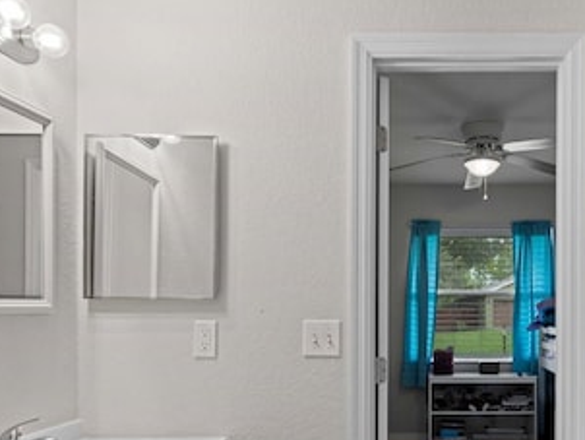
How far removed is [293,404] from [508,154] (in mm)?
2640

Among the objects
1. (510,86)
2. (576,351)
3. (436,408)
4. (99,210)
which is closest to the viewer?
(576,351)

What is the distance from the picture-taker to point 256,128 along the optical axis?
2.35 m

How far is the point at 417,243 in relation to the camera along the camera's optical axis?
245 inches

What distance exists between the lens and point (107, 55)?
246 cm

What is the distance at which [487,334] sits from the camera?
244 inches

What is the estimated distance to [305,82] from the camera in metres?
2.33

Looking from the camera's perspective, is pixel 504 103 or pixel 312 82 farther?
pixel 504 103

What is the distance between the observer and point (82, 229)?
7.87 feet

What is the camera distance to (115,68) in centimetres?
245

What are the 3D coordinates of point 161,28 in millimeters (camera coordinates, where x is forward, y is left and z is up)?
(2440, 401, 606)

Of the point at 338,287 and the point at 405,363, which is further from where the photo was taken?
the point at 405,363

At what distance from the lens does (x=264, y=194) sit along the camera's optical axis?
91.3 inches

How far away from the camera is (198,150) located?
2328mm

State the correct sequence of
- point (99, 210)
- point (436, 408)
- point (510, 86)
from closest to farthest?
point (99, 210) → point (510, 86) → point (436, 408)

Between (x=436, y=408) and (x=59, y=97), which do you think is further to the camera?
(x=436, y=408)

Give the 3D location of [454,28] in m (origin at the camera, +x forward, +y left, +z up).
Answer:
(2.26, -0.53, 0.61)

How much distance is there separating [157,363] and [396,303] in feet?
13.6

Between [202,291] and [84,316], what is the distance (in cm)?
40

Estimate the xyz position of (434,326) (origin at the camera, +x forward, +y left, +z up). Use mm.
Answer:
(6209, -1306, -978)

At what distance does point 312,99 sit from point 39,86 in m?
0.80

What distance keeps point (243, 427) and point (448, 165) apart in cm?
377

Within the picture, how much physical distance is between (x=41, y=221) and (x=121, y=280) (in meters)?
0.30
